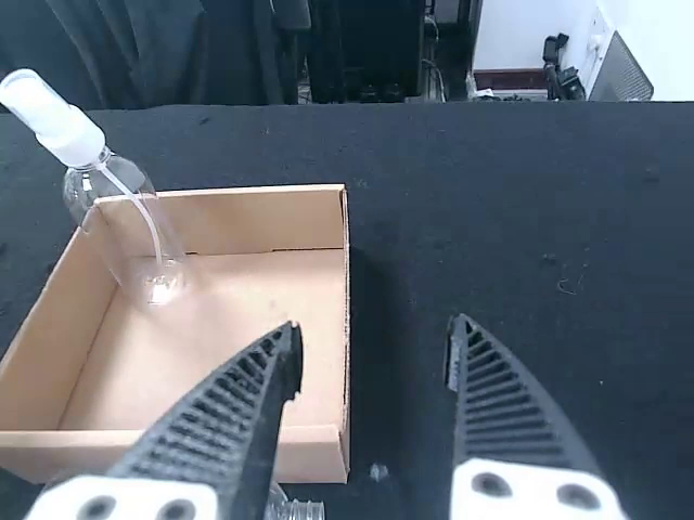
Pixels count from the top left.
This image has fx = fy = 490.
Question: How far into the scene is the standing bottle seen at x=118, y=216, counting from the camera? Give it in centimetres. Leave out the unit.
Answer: 24.1

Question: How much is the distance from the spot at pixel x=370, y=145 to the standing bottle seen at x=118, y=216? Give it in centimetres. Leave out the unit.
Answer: 19.2

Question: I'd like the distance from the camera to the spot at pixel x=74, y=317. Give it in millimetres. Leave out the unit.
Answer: 260

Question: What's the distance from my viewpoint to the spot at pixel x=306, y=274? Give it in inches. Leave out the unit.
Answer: 11.4

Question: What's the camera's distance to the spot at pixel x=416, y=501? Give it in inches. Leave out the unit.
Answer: 8.3

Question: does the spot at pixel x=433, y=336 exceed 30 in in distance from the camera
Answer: no

